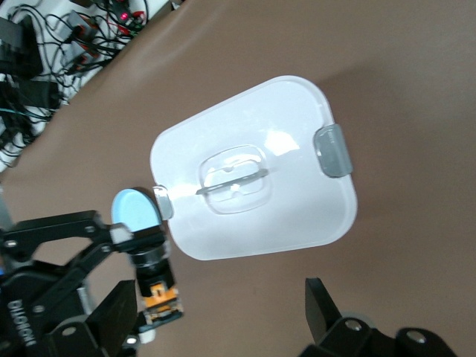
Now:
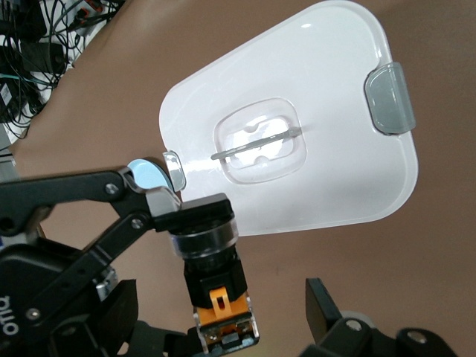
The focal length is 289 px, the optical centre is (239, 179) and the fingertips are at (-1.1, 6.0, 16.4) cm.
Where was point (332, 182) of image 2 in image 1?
[292, 213]
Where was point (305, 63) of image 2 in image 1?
[269, 120]
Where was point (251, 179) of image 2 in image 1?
[229, 210]
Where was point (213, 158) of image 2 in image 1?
[198, 193]
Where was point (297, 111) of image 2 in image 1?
[264, 156]
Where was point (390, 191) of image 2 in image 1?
[335, 221]
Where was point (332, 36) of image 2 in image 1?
[288, 102]
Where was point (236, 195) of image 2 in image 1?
[216, 224]
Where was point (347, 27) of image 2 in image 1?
[299, 97]
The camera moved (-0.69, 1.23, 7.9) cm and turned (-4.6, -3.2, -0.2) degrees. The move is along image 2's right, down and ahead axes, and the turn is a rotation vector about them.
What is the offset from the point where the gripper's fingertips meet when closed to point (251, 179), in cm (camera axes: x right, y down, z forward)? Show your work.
Same point in image 1: (229, 210)
Lens distortion: small
Corrected for the turn = (229, 210) rotated by (4.6, 3.2, 0.2) degrees = (245, 187)
Disparity in y = 187 - 179 = 8 px, too small to triangulate
Depth ≈ 38.1 cm
Right of the camera = (x - centre x) × depth / focal length = (251 - 239) × 38.1 / 289 = 1.6 cm
Down from the camera = (y - centre y) × depth / focal length = (179 - 179) × 38.1 / 289 = 0.0 cm
Offset = (right, down, depth) - fingertips = (1.6, 0.0, 38.1) - (-1.1, 6.0, 16.4) = (2.7, -6.0, 21.7) cm
Is that point where the fingertips would close? no
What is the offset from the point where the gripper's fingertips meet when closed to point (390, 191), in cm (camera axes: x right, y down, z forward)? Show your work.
Same point in image 1: (335, 221)
Lens distortion: small
Corrected for the turn = (335, 221) rotated by (4.6, 3.2, 0.2) degrees = (352, 199)
Disparity in x = 352 - 390 = -38 px
Pixels from centre = 352 - 239 = 113 px
Depth = (focal length × move right - pixels from centre × move ahead) / disparity = (289 × (-0.69) - 113 × 7.9) / (-38) = (-199.41 - 892.7) / (-38) = -1092.11 / (-38) = 28.7 cm
Right of the camera = (x - centre x) × depth / focal length = (390 - 239) × 28.7 / 289 = 15.0 cm
Down from the camera = (y - centre y) × depth / focal length = (191 - 179) × 28.7 / 289 = 1.2 cm
Offset = (right, down, depth) - fingertips = (15.0, 1.2, 28.7) - (-1.1, 6.0, 16.4) = (16.1, -4.8, 12.3) cm
Is that point where the fingertips would close? no
